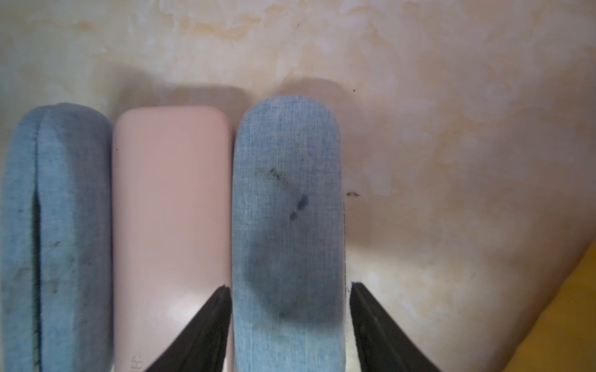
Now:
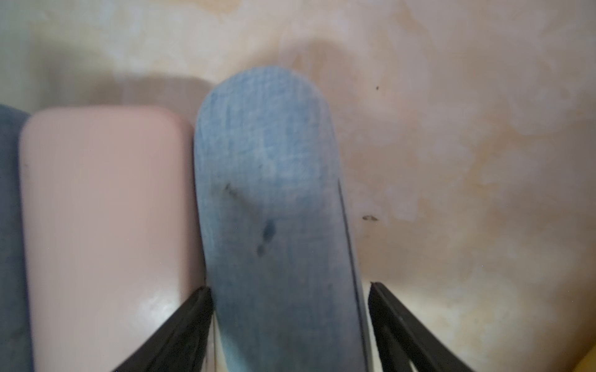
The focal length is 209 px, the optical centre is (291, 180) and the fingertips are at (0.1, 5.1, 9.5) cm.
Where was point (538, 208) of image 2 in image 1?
[493, 182]
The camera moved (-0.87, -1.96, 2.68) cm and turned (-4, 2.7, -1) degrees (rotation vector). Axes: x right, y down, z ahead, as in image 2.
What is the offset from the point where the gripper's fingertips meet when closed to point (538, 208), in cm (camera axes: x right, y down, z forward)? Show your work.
In image 1: (493, 182)
Lens distortion: small
Without the rotation = (493, 182) rotated by (4, -2.7, 1) degrees = (475, 171)
Shift in x = 475 - 538 = -63 px
Pixels from centre = 475 - 291 = 184 px
Depth = (focal length * move right - pixels from centre * move ahead) / shift = (209 * (-0.87) - 184 * 2.68) / (-63) = (-181.83 - 493.12) / (-63) = -674.95 / (-63) = 10.7 cm
Right of the camera = (x - centre x) * depth / focal length = (538 - 291) * 10.7 / 209 = 12.6 cm
Down from the camera = (y - centre y) * depth / focal length = (208 - 180) * 10.7 / 209 = 1.4 cm
From the fingertips = (right, down, depth) - fingertips = (12.6, 1.4, 10.7) - (0.1, 5.1, 9.5) = (12.5, -3.7, 1.2) cm
Between the fingers? no
